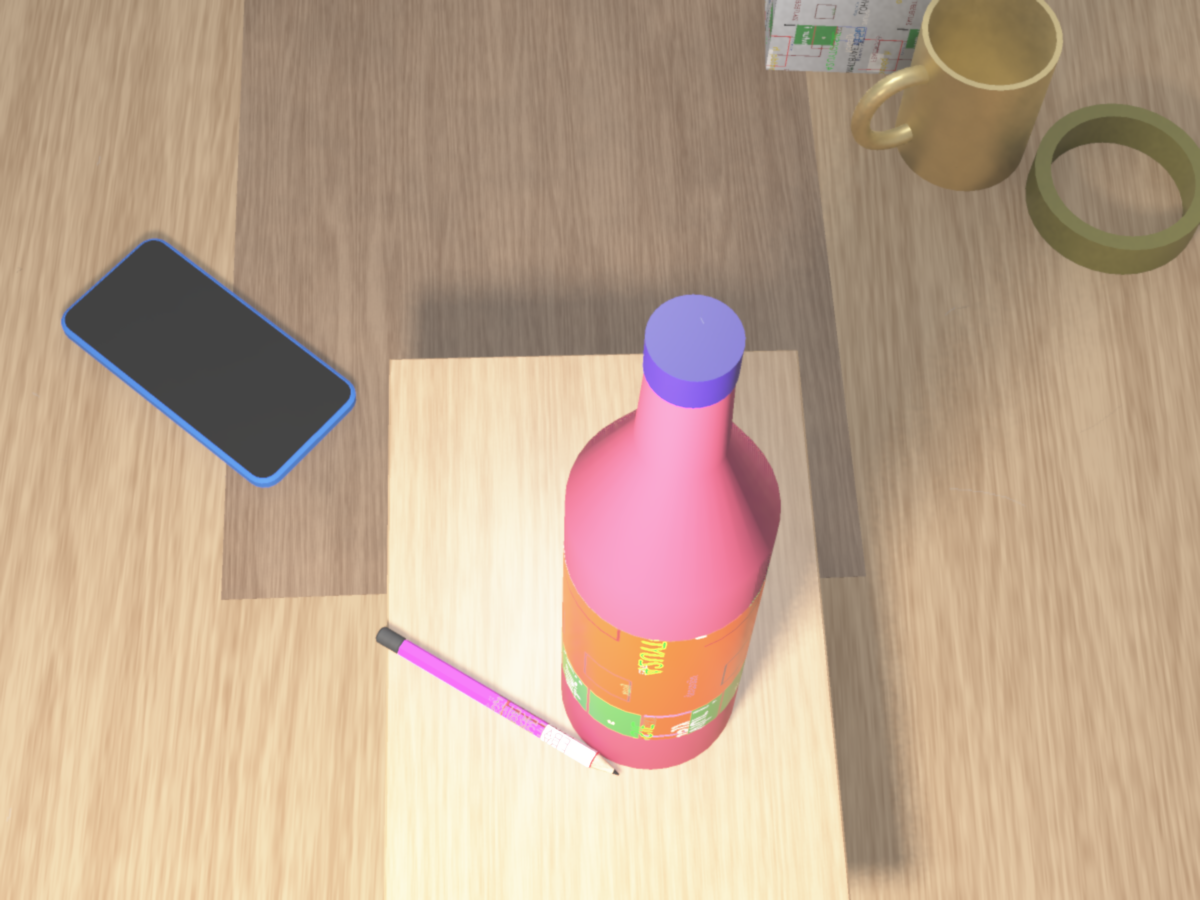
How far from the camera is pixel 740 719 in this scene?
2.799ft

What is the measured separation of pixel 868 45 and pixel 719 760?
0.429m

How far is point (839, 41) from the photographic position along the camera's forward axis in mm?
1069

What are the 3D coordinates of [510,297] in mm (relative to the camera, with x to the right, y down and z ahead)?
(-46, -79, 1024)

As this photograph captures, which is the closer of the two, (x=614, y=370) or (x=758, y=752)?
(x=758, y=752)

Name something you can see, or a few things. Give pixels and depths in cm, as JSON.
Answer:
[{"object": "mug", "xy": [961, 112], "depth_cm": 100.3}]

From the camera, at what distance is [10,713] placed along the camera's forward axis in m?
0.916

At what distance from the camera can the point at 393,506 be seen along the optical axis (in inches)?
35.23

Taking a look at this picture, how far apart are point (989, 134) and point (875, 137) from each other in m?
0.059

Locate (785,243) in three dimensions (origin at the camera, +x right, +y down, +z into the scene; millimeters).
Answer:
(98, -109, 1043)

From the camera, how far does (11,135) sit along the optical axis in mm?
1062

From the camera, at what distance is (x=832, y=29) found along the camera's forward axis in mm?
1061

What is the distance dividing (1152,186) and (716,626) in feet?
1.594

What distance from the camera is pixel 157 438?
0.982m

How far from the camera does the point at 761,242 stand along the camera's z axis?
1.043 m

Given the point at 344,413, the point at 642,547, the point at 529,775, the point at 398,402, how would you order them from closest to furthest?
the point at 642,547 < the point at 529,775 < the point at 398,402 < the point at 344,413

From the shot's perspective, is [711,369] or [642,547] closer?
[711,369]

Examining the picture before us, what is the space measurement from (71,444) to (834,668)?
0.390 meters
